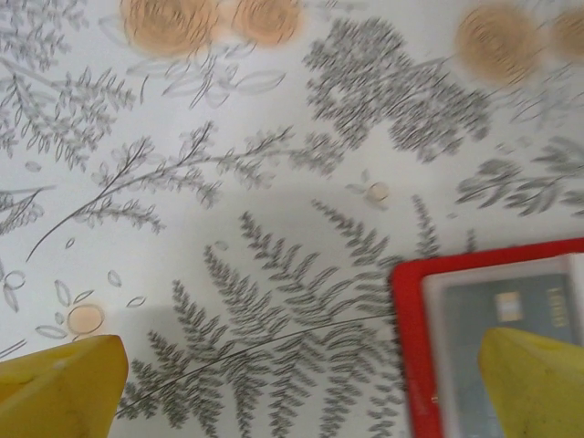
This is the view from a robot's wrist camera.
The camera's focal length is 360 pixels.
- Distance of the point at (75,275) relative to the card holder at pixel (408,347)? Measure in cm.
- around 13.3 centimeters
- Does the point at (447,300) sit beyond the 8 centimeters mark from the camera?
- yes
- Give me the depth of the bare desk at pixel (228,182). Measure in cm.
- around 14.5 centimeters
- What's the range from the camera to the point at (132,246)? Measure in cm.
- around 13.9 centimeters
